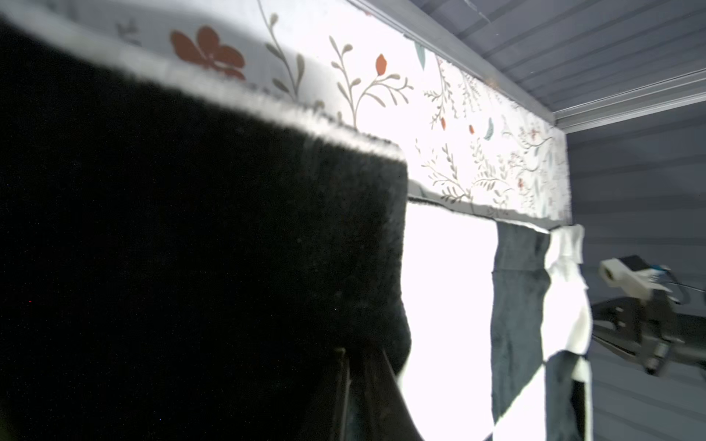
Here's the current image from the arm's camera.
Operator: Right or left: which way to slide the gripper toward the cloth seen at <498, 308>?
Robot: Right.
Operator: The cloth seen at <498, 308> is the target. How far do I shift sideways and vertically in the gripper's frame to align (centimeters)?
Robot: Right 11.7 centimetres, down 6.1 centimetres.
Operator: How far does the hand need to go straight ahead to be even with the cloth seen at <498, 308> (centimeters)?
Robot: About 8.4 centimetres.
